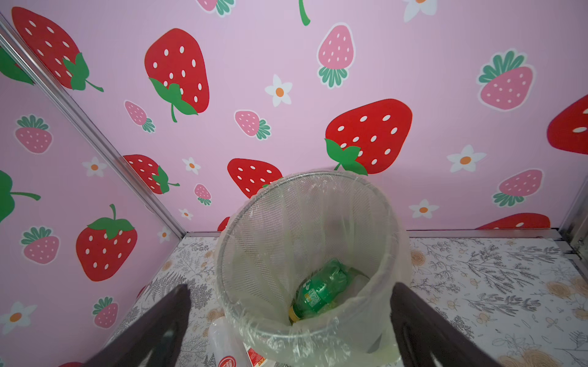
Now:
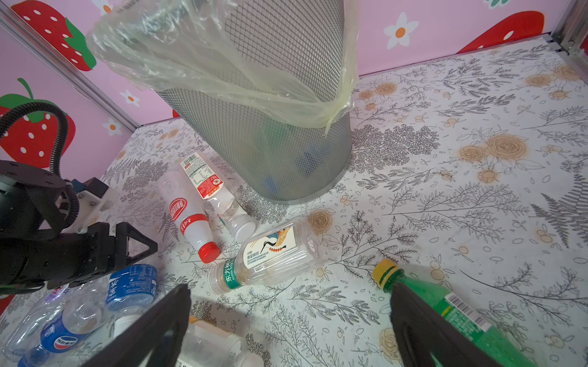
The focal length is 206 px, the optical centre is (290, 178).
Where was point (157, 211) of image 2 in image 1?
[199, 351]
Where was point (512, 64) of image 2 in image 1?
[530, 262]
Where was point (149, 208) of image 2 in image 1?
[191, 344]
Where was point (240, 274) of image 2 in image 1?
out of view
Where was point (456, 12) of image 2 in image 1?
[470, 205]
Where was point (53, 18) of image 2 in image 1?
[150, 165]
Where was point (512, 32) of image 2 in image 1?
[522, 223]
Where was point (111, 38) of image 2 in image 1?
[253, 344]
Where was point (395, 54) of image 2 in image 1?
[420, 222]
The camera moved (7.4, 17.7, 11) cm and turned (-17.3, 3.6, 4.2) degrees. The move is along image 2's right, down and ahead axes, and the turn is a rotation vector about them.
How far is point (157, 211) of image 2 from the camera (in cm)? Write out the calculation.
Same point in image 1: (199, 351)
Lens distortion: small, but non-square pixels can throw off triangulation
Estimated depth ≈ 47.4 cm
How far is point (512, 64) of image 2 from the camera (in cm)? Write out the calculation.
Same point in image 1: (530, 262)
Lens distortion: small, but non-square pixels can throw off triangulation
Estimated depth ≈ 36.0 cm
